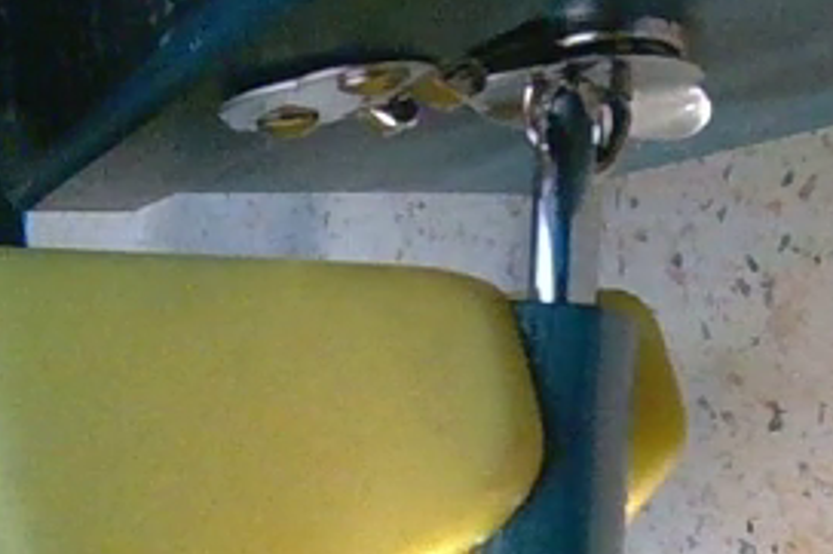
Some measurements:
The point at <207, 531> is 8 centimetres above the table.
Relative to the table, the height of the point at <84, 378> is 8 centimetres.
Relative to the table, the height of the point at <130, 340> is 8 centimetres.
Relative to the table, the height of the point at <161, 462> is 8 centimetres.
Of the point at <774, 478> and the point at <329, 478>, the point at <774, 478> is lower.
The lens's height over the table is 10 centimetres.
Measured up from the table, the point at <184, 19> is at 7 centimetres.
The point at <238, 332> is 7 centimetres above the table.
